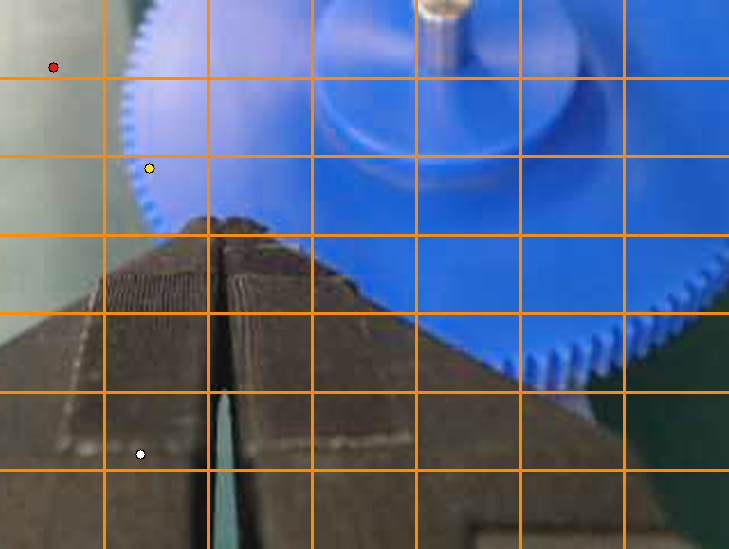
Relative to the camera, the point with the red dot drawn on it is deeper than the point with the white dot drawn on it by 314 mm.
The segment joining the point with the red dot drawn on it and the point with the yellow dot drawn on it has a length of 98 mm.
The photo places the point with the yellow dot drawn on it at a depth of 325 mm.
